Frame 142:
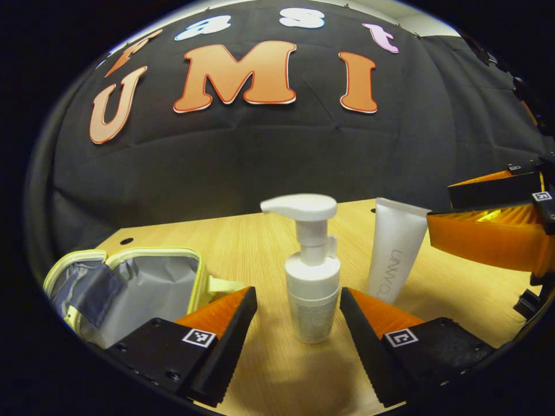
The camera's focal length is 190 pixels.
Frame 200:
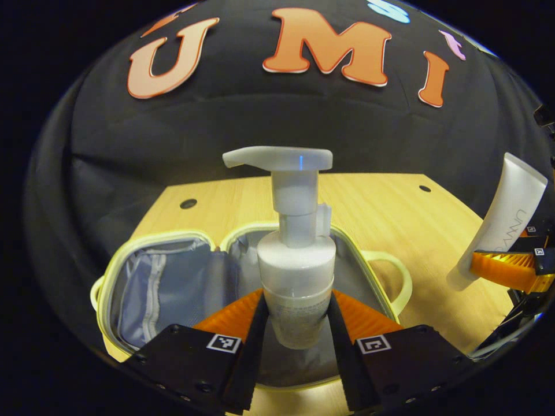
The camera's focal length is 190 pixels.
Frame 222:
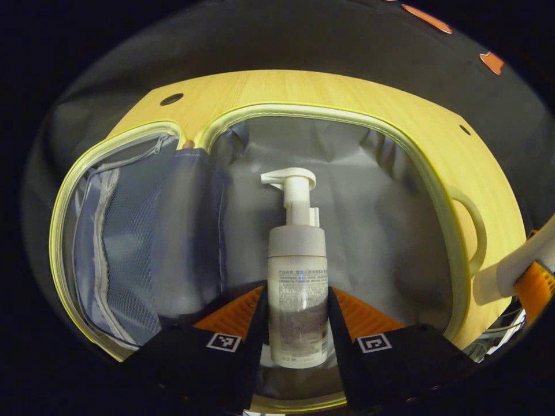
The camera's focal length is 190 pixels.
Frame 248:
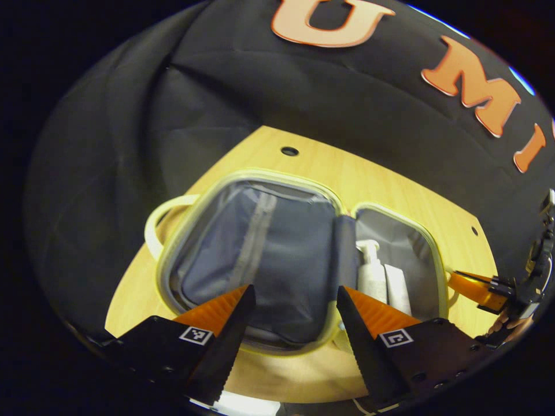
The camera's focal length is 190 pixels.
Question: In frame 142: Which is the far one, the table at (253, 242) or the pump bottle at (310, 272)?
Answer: The table

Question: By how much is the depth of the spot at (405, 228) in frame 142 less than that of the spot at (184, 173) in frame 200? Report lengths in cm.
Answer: 46.7 centimetres

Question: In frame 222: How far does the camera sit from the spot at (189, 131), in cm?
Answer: 25.1 centimetres

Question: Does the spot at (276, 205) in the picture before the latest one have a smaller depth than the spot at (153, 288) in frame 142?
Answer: Yes

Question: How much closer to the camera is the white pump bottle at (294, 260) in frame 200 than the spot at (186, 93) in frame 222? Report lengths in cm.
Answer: 22.2 centimetres

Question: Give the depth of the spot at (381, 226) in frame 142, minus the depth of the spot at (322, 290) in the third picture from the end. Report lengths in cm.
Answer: 6.5 centimetres

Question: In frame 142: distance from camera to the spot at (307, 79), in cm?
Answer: 47.8 centimetres

